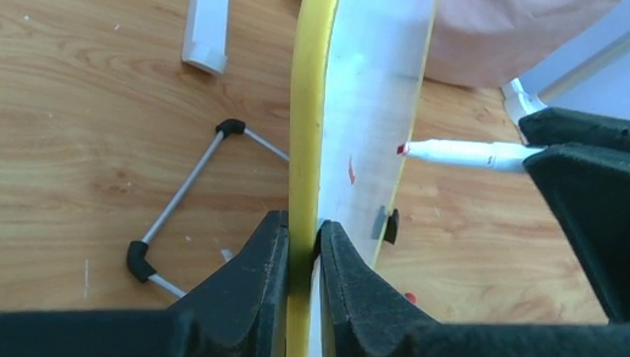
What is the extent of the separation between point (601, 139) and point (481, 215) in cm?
44.1

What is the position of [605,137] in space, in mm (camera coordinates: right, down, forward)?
(92, -13, 167)

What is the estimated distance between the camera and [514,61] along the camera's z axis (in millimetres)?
625

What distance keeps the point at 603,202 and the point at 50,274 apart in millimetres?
258

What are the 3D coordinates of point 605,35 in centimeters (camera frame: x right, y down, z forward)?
(39.9, -19.6, 72.0)

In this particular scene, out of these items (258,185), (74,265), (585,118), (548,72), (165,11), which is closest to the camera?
(585,118)

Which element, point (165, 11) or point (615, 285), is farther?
point (165, 11)

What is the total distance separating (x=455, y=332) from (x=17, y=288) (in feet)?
0.921

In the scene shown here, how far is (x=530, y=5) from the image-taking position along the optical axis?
52.4 cm

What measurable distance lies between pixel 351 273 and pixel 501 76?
639 millimetres

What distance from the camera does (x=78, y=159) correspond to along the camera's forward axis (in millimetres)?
318

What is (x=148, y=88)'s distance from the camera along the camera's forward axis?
380 millimetres

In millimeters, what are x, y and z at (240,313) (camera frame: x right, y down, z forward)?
(-11, 21, 80)

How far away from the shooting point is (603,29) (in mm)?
721

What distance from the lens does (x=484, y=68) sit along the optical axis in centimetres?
63.6

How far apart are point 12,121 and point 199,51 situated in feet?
0.503

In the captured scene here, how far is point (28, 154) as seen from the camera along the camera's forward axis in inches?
11.76

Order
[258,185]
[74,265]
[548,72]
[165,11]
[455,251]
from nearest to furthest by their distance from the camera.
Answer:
[74,265] < [258,185] < [165,11] < [455,251] < [548,72]

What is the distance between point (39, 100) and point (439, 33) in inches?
15.39

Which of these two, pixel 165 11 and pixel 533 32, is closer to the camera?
pixel 165 11

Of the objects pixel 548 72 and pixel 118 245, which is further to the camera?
pixel 548 72

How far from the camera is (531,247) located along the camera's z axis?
0.632 metres

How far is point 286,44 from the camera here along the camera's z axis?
0.520 m
